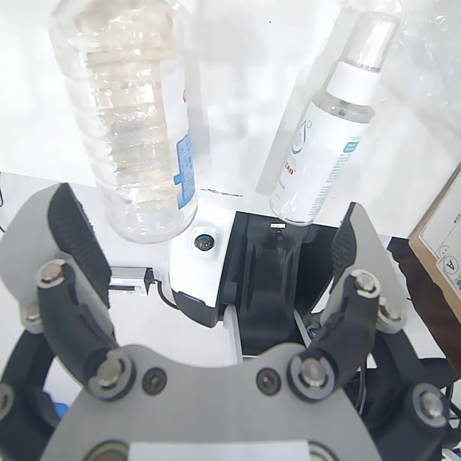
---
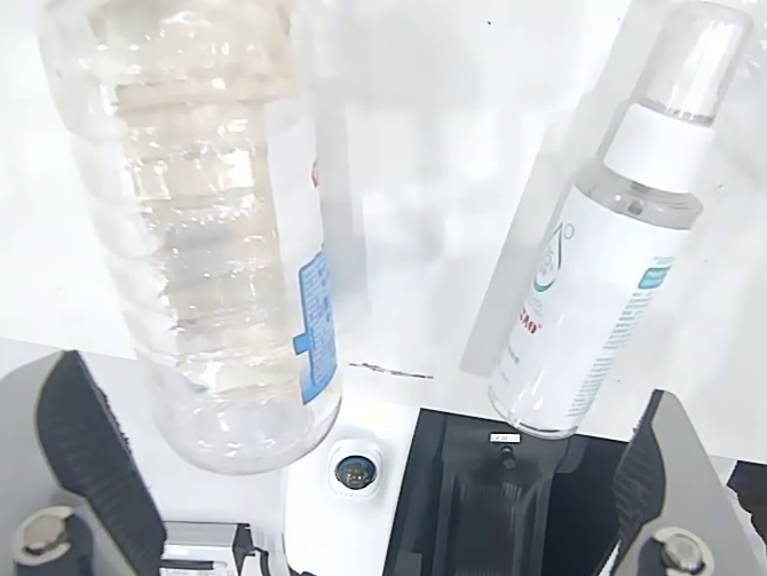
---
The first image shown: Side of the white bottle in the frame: right.
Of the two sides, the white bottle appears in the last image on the right.
